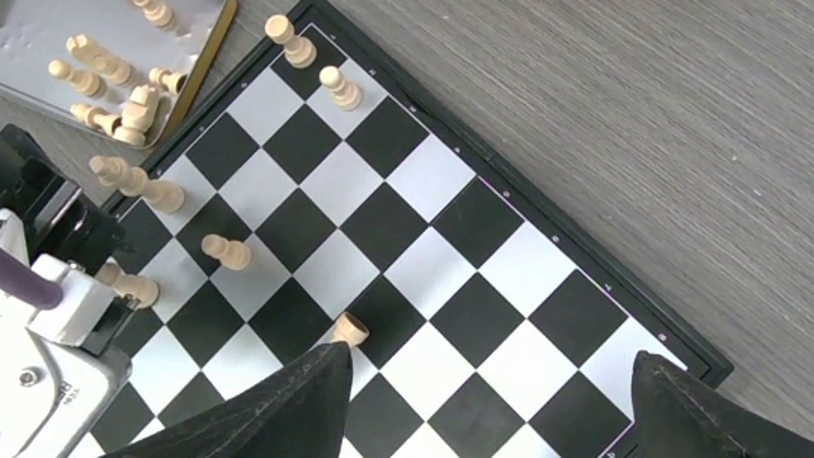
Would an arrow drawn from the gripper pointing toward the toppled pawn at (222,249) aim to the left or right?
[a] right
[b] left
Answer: [b]
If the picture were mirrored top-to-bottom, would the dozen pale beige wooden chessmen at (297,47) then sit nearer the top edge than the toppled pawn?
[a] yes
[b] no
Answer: [b]
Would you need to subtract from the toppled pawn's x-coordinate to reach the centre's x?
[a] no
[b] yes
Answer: [a]
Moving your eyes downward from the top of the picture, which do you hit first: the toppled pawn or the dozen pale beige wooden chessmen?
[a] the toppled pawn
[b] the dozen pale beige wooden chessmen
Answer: [b]
